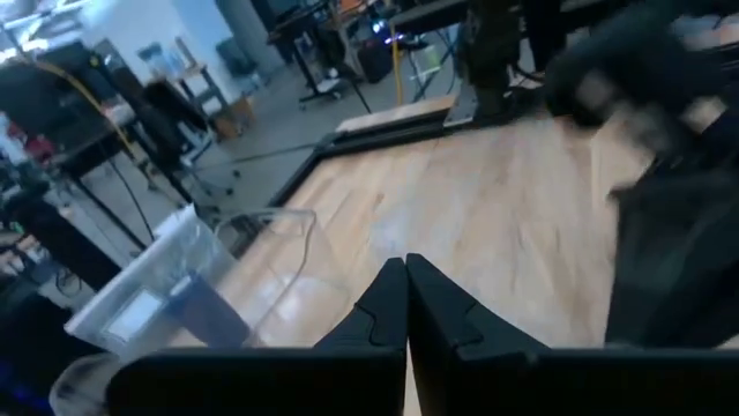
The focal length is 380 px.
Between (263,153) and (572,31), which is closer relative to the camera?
(572,31)

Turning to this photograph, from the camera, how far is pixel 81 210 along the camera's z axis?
2.679 m

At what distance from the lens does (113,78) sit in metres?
2.487

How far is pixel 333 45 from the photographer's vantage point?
417.3 centimetres

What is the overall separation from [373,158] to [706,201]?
0.589 meters

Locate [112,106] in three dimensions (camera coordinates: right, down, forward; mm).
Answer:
(-1708, -688, 2435)

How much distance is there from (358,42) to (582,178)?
4.042 metres

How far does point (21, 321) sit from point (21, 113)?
1135mm

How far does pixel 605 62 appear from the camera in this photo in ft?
0.409

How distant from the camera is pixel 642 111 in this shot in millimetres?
133

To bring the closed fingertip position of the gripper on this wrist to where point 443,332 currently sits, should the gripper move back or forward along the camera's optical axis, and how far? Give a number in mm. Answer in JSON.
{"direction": "back", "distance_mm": 44}

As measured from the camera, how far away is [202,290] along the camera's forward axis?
1.312ft

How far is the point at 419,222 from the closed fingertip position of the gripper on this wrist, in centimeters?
38.0

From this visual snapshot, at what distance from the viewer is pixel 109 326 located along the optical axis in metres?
0.318

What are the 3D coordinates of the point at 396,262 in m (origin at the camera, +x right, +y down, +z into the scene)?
(0.006, 0.014, 0.099)

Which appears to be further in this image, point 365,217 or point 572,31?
point 572,31

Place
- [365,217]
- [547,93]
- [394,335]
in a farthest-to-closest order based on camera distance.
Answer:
[365,217] → [547,93] → [394,335]

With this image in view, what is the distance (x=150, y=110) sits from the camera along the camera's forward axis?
8.935 feet

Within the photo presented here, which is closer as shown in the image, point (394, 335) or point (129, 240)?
point (394, 335)

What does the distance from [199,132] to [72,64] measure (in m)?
1.148

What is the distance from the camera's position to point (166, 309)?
0.362m

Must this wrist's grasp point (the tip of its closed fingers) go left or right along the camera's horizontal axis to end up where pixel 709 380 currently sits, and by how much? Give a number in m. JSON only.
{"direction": "right", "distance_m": 0.022}

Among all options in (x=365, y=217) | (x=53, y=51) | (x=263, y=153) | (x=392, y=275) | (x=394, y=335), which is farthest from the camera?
(x=263, y=153)

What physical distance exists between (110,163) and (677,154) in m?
3.283

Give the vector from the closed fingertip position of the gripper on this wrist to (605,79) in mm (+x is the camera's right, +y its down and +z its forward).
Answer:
(72, -65, 20)

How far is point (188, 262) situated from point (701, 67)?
16.74 inches

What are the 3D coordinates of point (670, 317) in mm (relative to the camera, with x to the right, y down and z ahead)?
(109, 39, 136)
